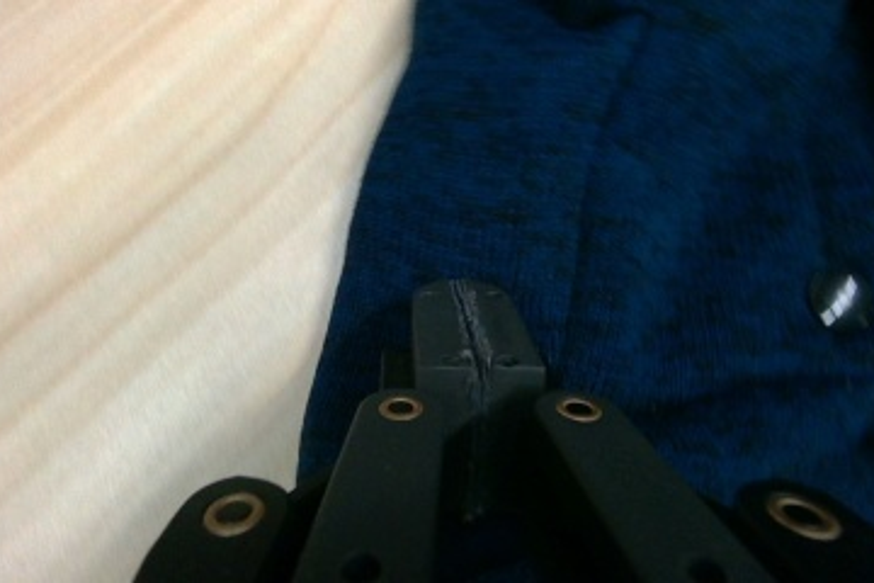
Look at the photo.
Width of the glossy button located at [841, 295] please. (in cm) Format: JSON
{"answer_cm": 1.3}
If you stretched a string from the navy knitted garment located at [647, 161] straight to the glossy button located at [841, 295], how long would it be in cm? Format: JSON
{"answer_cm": 4.7}
Range to the glossy button located at [841, 295] in cm? Format: JSON
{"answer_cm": 10.7}
